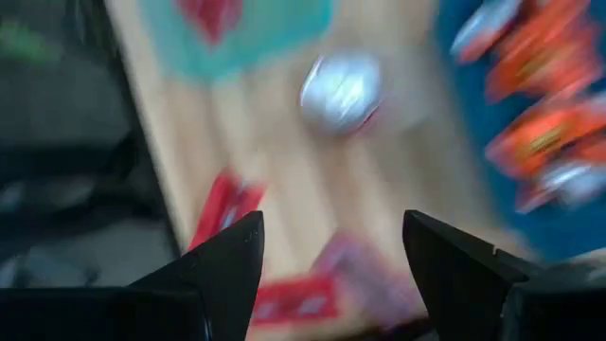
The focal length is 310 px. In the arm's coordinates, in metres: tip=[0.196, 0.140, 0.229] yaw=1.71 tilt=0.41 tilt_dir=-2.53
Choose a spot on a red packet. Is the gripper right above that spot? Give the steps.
Red packet: pixel (295, 301)
Going straight down, the gripper lands at: (361, 188)
Error right in the picture: about -0.075 m
Error up in the picture: about -0.133 m
Picture right, in the arm's axes = (cos(yaw), sin(yaw)) = (cos(1.71), sin(1.71)) = (-0.139, 0.990)
Picture up, in the arm's axes = (-sin(yaw), cos(yaw)) = (-0.990, -0.139)
Move = error right * picture right + error up * picture up = -0.075 * (-0.139, 0.990) + (-0.133) * (-0.990, -0.139) = (0.142, -0.056) m
Goal = tip + move = (0.196, 0.140) + (0.142, -0.056) = (0.338, 0.084) m
Length of the move = sqrt(0.142^2 + (-0.056)^2) = 0.153 m
Lined up (within 0.02 m)? 0.153 >= 0.02, so no
